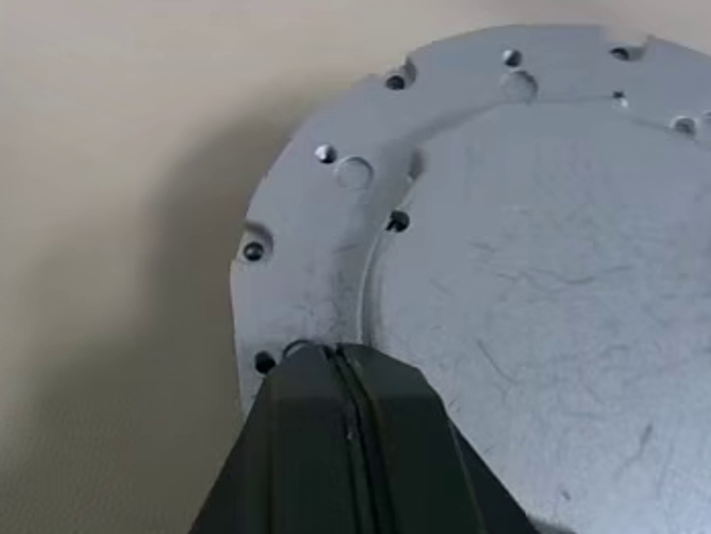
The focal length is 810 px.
The estimated depth of pixel <677, 64> from the camera is 12.8 cm.
Pixel <699, 394> lies at roughly 10.5 cm from the camera.
The depth of pixel <638, 335> is 10.7 cm.
The depth of pixel <522, 484> is 9.8 cm.
From where the picture was taken, pixel <249, 353> is about 10.2 cm away.
The scene depth at pixel <82, 492> is 10.7 cm.
